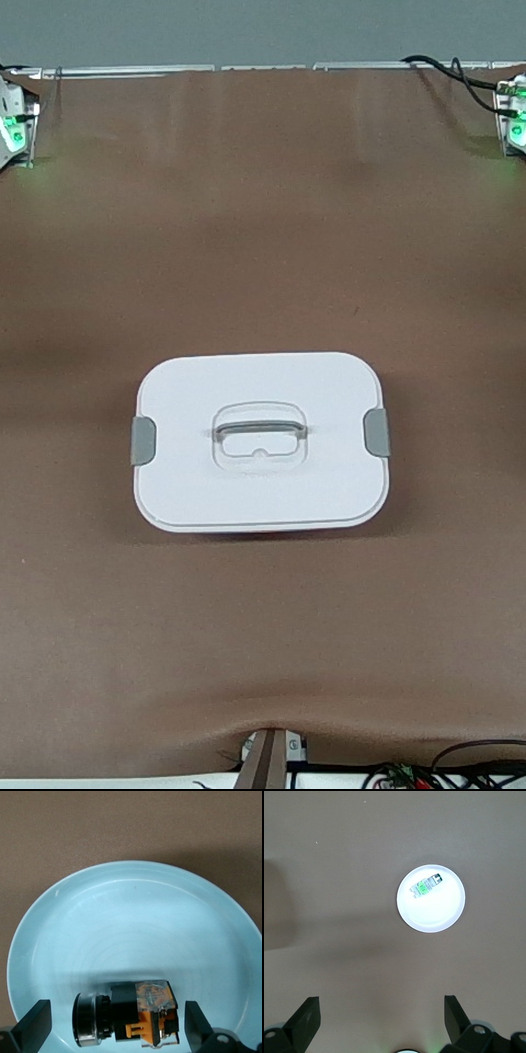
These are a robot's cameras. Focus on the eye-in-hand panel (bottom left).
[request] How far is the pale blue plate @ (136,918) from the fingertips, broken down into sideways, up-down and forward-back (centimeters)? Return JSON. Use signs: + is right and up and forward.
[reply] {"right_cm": 1, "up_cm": 7, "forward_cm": 0}
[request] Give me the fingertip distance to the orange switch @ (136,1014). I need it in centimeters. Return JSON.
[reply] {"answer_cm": 3}
